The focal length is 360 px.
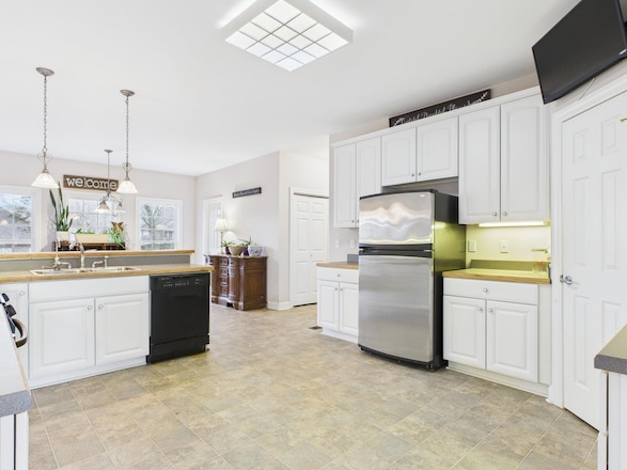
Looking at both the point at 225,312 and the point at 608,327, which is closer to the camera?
the point at 608,327

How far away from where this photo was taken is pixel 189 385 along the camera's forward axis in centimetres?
282

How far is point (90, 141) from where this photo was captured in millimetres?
5432

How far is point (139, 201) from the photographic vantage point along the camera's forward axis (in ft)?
24.2

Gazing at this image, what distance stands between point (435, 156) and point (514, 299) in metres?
1.50

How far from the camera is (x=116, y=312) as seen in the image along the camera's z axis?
3085 mm

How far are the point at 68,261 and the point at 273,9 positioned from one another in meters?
2.90

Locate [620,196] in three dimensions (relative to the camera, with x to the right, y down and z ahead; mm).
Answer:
(1724, -218, 2093)

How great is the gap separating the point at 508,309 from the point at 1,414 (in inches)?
120

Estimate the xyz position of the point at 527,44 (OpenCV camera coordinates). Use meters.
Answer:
(1.63, -1.45, 2.84)

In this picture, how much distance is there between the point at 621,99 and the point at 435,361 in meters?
2.28

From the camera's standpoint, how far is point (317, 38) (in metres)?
2.65

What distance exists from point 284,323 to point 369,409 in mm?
2671

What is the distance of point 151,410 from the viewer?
2.39 meters

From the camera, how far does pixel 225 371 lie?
10.3ft

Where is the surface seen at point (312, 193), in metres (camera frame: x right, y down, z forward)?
(-0.03, -0.73, 6.46)

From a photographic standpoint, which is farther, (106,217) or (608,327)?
(106,217)

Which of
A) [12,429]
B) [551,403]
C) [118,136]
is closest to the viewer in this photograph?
[12,429]

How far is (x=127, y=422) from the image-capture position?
2.23m

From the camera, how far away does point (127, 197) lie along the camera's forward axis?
23.8 ft

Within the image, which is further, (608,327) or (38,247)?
(38,247)

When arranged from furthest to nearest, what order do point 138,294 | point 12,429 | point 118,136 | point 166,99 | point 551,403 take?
point 118,136 > point 166,99 > point 138,294 > point 551,403 > point 12,429

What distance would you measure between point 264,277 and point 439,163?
3635 millimetres
